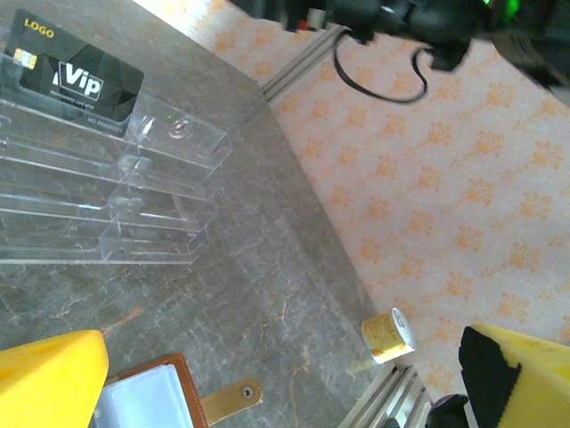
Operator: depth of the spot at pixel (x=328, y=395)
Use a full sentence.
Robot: The spot at pixel (x=328, y=395) has a depth from the camera of 17.0 inches.
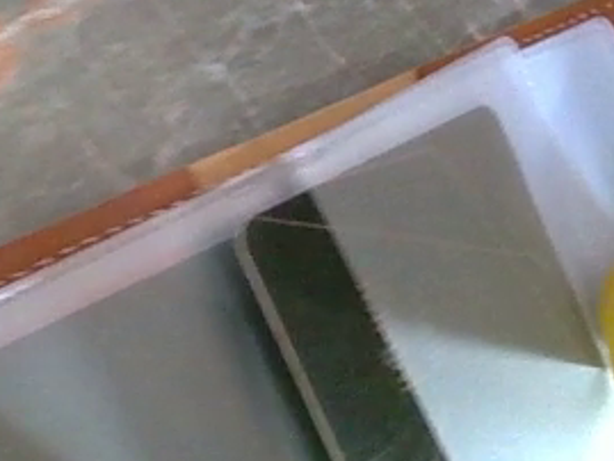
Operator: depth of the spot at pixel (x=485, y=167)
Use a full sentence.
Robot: The spot at pixel (x=485, y=167) has a depth from the camera of 5.1 inches.
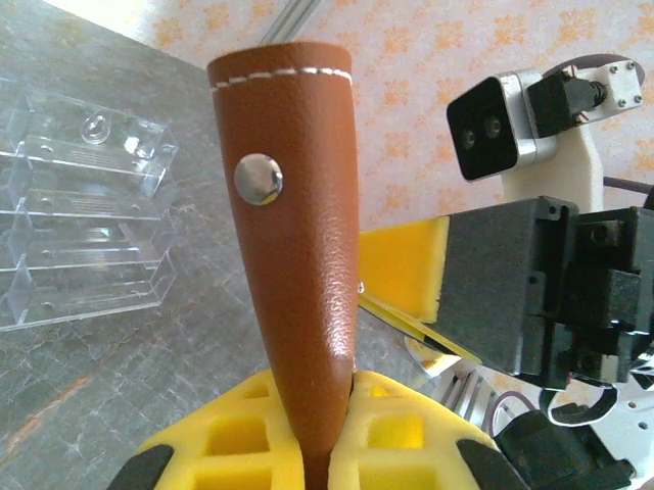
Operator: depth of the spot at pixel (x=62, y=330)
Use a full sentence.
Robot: The spot at pixel (x=62, y=330) has a depth from the camera of 9.9 inches.
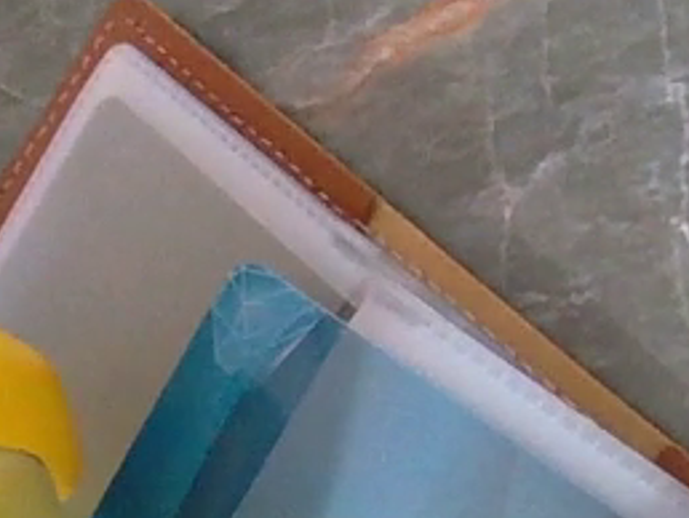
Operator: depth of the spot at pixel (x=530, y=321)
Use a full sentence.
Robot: The spot at pixel (x=530, y=321) has a depth from the camera of 4.3 inches.
